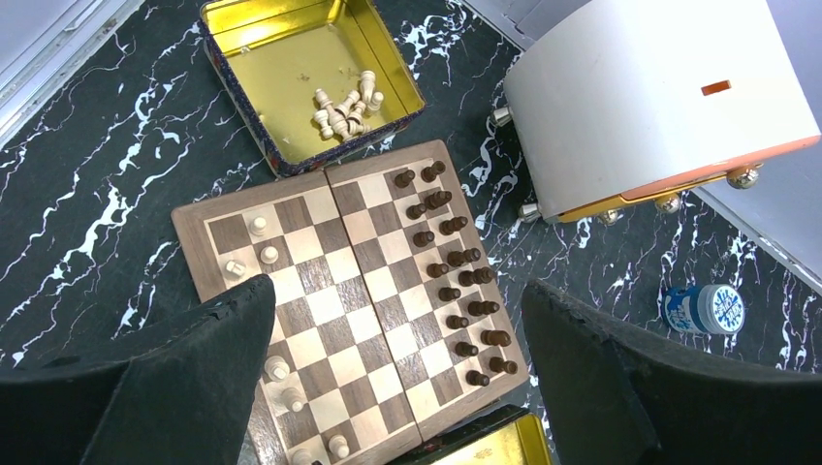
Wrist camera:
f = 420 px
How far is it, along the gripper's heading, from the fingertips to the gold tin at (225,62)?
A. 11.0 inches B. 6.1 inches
A.
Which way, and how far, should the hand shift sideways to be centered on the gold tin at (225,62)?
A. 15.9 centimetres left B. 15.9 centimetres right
A.
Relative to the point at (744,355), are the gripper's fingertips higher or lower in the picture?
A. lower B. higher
B.
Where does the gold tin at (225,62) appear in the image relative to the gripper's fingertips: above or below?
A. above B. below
A.
